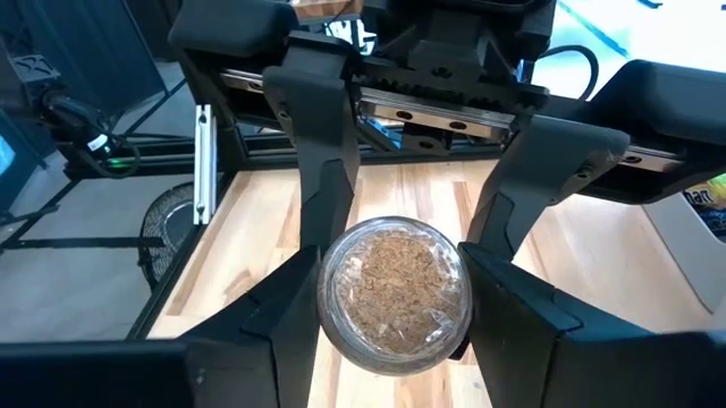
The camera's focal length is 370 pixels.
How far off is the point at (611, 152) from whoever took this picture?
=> 4.1 inches
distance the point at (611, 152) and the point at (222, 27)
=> 4.9 inches
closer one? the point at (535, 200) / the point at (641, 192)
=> the point at (535, 200)
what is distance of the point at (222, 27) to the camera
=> 4.7 inches
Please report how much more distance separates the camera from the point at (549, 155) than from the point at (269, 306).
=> 1.5 inches
